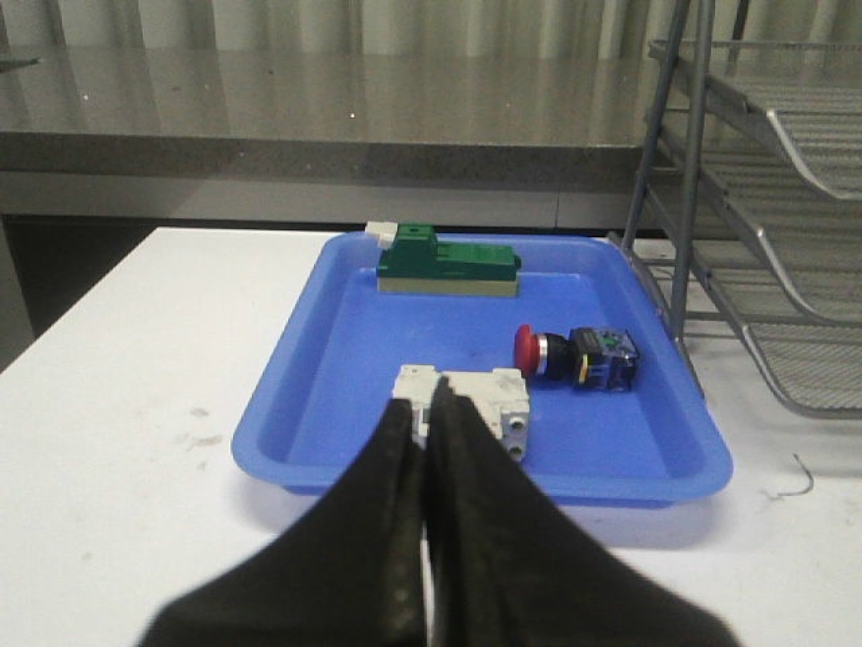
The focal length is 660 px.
**In normalised coordinates running from -1 at the right edge to +1 at the left edge, is the blue tray located at (644, 448)'s horizontal coordinate positive or negative?**
Negative

**After a quarter turn to the right, which edge would the rack located at (795, 297) be closer to, the bottom or top?**
Bottom

